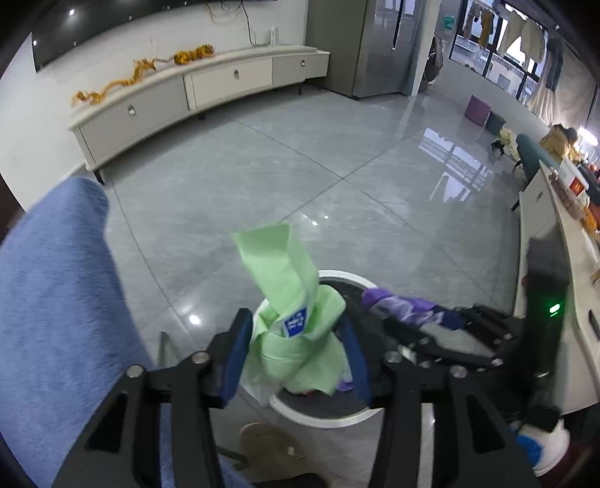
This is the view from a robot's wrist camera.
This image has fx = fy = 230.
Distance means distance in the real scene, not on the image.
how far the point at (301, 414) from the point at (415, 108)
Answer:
97.3 inches
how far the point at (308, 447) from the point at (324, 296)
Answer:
20.8 inches
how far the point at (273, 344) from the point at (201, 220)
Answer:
29.2 inches
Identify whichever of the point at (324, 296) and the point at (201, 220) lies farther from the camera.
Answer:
the point at (201, 220)
